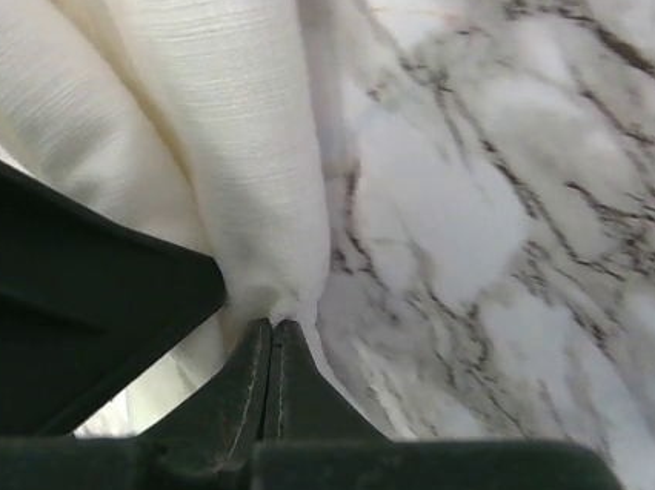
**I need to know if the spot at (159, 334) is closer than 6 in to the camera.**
Yes.

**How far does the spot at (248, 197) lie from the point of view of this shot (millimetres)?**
I'd estimate 135 mm.

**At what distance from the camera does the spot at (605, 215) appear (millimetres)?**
Looks like 105 mm.

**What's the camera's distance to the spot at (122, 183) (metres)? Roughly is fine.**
The spot at (122, 183) sits about 0.14 m away.

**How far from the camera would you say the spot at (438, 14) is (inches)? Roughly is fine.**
Maybe 4 in.

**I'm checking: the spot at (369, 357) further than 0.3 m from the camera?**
No.

